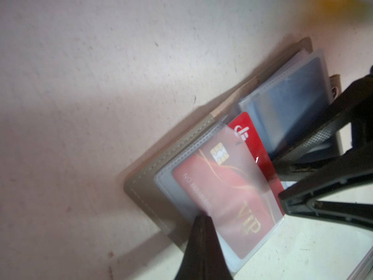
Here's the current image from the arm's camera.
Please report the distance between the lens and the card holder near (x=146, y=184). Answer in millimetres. Depth: 86 millimetres.
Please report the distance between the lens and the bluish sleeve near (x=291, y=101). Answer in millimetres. Depth: 106 millimetres.
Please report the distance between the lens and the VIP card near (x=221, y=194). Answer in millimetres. Depth: 98 millimetres.
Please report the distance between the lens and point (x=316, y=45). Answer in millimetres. Depth: 118 millimetres.
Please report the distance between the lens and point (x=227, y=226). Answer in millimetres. Depth: 103 millimetres.
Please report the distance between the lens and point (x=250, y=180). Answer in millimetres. Depth: 103 millimetres.
